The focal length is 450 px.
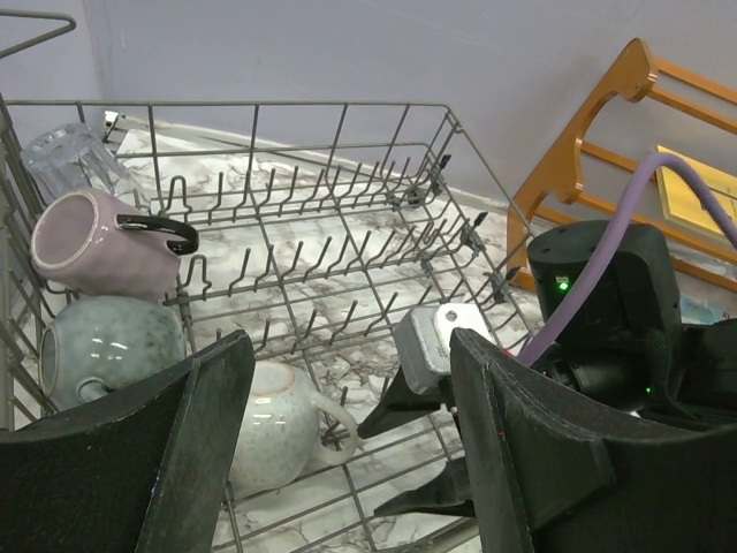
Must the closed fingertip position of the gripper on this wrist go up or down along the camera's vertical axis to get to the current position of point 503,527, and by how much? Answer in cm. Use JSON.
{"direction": "down", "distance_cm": 3.1}

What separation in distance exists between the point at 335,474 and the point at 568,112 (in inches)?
22.95

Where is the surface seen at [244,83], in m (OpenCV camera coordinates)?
(-0.180, -0.280, 0.631)

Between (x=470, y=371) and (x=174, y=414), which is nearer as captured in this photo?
(x=174, y=414)

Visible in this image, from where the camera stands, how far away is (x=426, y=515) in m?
0.459

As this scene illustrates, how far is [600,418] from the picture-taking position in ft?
0.244

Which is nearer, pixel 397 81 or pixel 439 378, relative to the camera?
pixel 439 378

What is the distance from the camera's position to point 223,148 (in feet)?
2.220

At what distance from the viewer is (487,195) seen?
2.582 ft

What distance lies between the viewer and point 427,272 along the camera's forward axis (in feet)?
2.096

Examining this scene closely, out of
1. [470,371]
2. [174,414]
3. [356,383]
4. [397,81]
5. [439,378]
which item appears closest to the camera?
[174,414]

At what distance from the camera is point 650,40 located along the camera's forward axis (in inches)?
22.53

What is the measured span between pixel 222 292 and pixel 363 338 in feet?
0.572

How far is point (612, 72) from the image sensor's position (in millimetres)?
579

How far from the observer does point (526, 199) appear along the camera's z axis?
71.2 centimetres

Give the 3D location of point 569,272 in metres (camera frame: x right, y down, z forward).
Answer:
(0.108, -0.006, 0.246)

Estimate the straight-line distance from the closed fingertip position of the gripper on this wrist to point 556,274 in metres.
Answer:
0.151

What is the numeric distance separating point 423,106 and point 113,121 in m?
0.451

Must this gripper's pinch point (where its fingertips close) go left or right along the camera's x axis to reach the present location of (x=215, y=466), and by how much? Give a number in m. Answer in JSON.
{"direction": "left", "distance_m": 0.032}

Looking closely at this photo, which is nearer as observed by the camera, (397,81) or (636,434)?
(636,434)

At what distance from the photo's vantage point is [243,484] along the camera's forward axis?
36.5 centimetres

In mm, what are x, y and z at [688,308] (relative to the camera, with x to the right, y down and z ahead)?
(523, 42, 741)

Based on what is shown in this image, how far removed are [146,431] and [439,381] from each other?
0.545 feet

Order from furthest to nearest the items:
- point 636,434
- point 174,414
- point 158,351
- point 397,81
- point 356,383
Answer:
point 397,81, point 356,383, point 158,351, point 174,414, point 636,434

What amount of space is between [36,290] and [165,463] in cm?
39.6

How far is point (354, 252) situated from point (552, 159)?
32.6 centimetres

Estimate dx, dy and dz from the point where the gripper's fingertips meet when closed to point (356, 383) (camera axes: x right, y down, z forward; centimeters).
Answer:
(-1.2, 9.7, 37.1)
